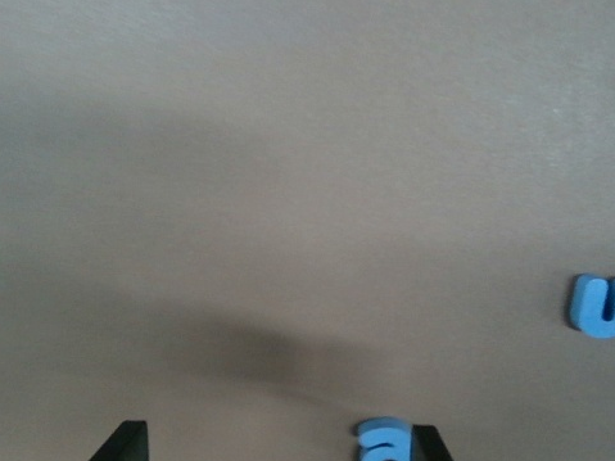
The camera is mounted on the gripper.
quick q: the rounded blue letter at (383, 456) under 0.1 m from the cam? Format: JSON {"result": false}
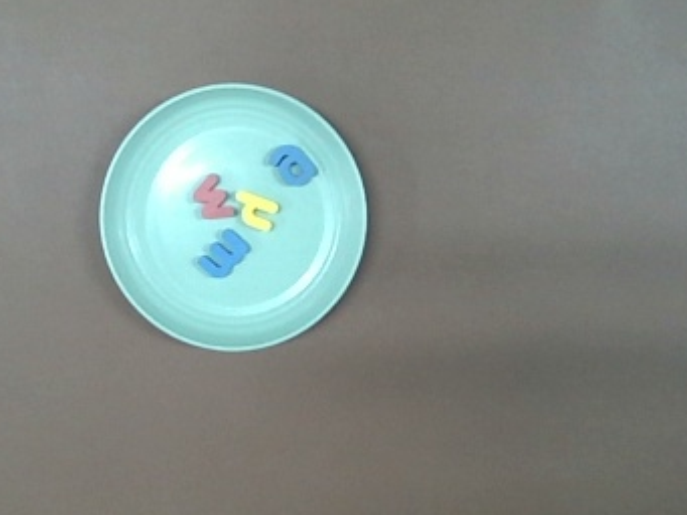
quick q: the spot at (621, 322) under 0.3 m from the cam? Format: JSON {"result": false}
